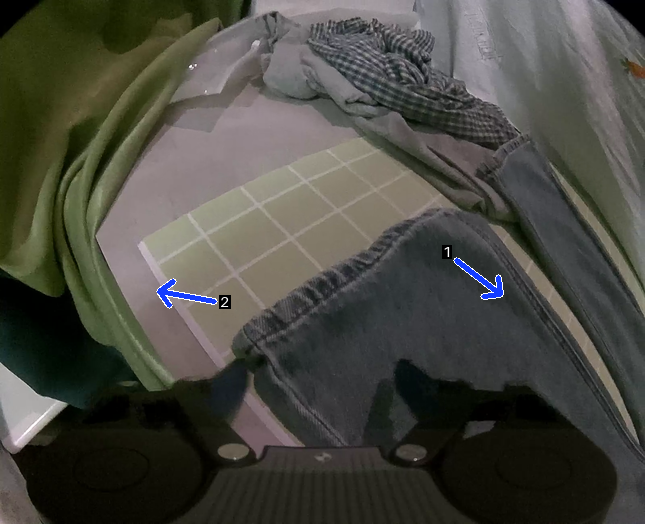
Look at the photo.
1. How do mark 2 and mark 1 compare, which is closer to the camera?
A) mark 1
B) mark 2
B
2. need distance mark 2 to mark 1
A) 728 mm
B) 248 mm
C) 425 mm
B
